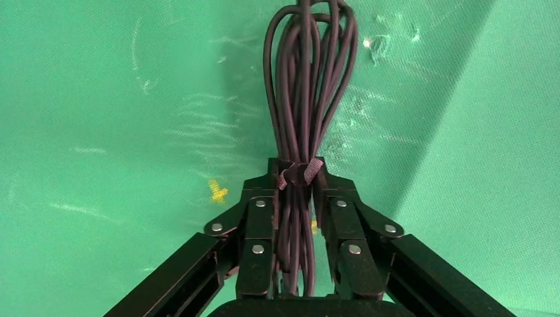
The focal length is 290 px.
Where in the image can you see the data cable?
[306, 86]

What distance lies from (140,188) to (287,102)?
0.365 feet

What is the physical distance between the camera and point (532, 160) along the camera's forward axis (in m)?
0.174

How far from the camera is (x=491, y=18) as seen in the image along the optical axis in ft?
0.515

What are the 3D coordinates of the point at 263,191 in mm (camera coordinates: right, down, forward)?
(-8, 14, 132)

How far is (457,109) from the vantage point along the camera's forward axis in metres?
0.168

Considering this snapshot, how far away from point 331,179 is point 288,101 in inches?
1.80

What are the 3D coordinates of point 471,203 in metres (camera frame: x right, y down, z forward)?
(0.121, 0.026, 0.181)

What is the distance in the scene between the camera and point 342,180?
0.143m

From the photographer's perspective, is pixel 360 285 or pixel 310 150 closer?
pixel 360 285

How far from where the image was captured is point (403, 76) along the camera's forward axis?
0.540 feet

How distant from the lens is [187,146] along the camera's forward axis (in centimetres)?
17.7

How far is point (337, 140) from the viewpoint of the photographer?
0.174 meters

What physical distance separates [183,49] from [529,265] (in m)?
0.261

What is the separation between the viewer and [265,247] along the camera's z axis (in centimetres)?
9.5

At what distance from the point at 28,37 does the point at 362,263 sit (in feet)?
0.703

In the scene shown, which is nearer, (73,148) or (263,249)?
(263,249)
